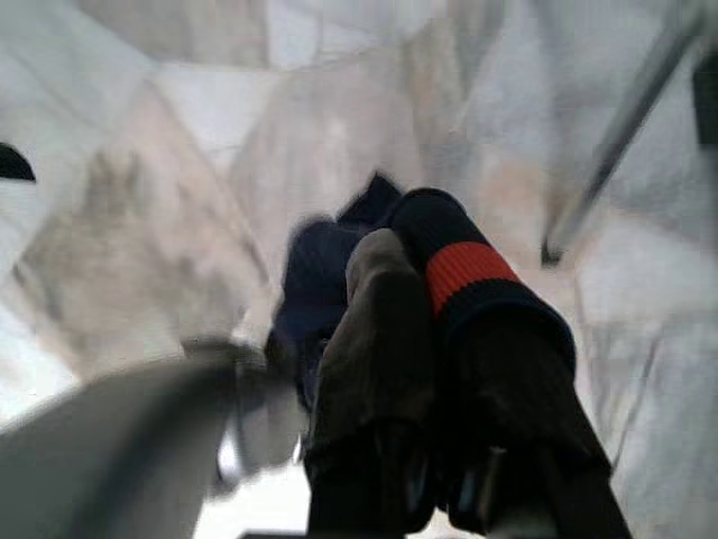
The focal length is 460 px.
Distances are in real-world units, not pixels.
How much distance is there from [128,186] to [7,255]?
198 mm

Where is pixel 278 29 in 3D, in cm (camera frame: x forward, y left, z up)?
(66.1, 12.1, 34.0)

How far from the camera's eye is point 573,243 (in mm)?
653

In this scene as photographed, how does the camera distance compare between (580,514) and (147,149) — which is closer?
(580,514)

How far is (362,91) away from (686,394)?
2.086ft

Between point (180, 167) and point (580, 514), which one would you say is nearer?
point (580, 514)

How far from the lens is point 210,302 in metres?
0.648

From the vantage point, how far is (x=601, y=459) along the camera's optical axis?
73 mm

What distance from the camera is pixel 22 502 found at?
0.389 feet

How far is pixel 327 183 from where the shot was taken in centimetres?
65.4

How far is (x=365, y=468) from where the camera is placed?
0.229 ft

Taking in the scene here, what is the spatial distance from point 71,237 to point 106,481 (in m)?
0.633

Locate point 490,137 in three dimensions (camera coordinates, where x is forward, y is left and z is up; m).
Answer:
(0.659, -0.187, 0.182)

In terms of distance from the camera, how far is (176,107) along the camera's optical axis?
0.658 m

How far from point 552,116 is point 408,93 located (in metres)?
0.212

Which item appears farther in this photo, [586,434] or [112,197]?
[112,197]

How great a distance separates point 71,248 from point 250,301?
269 mm

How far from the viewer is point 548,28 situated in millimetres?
670

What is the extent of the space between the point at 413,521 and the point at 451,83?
26.57 inches

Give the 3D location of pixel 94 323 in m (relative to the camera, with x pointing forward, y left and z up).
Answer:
(0.644, 0.381, -0.086)

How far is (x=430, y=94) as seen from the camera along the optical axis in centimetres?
66.0
